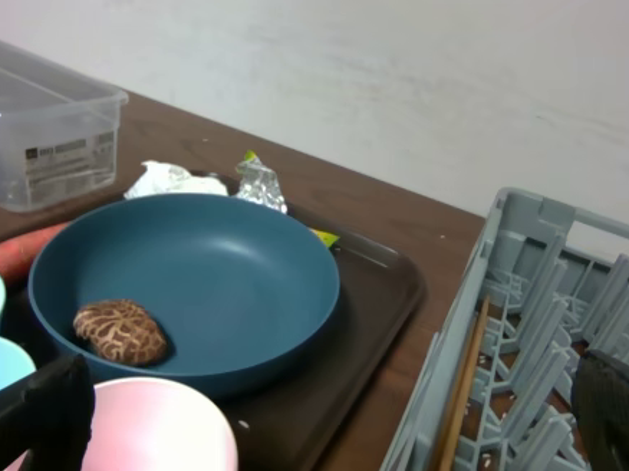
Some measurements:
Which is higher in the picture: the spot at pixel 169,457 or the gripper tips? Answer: the gripper tips
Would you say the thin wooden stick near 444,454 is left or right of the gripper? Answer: right
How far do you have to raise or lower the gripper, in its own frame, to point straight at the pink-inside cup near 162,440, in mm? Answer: down: 77mm
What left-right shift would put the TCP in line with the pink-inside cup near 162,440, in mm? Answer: left: 65mm
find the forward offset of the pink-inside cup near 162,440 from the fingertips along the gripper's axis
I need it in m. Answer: roughly 0.053m
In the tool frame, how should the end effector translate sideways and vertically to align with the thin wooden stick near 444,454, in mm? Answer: right: 59mm; down: 151mm
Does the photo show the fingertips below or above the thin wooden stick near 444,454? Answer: above
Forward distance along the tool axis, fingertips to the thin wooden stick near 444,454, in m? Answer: roughly 0.107m
